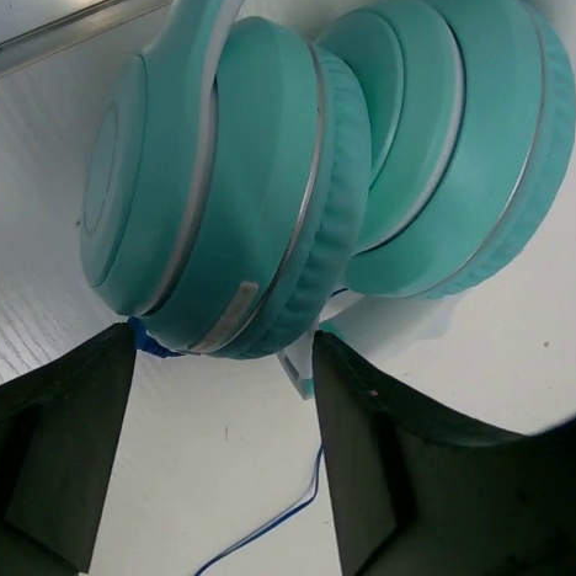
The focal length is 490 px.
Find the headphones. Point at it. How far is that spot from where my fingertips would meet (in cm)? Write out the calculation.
Where the fingertips would meet: pixel (220, 339), depth ≈ 14.9 cm
Headphones: pixel (383, 158), depth ≈ 12.2 cm
Forward = object depth − fingertip depth = 12.2 − 14.9 = -2.7 cm
Right of the fingertips ≈ 4.2 cm
Down from the fingertips ≈ -4.9 cm
Straight-line distance = √(forward² + right² + down²) = √((-2.7)² + 4.2² + (-4.9)²) = 7.0 cm
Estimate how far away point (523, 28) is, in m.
0.12
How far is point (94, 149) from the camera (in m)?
0.15
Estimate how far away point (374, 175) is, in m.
0.12
